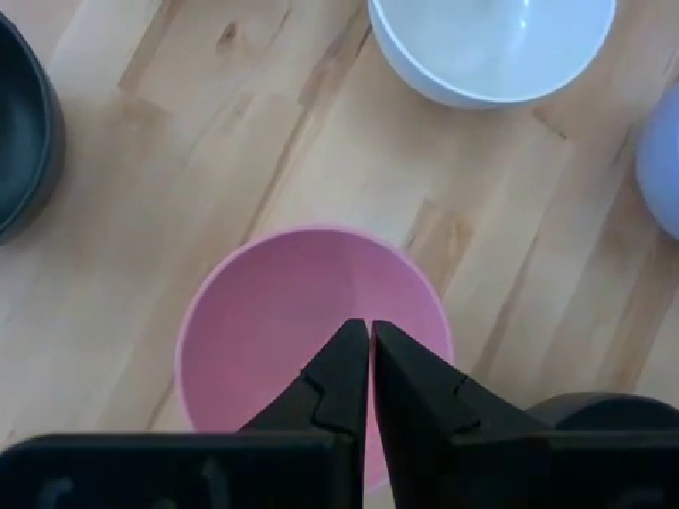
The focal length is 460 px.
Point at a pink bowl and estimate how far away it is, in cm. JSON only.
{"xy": [283, 325], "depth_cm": 30.9}
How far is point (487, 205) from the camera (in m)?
0.33
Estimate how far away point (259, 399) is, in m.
0.30
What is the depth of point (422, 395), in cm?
6.8
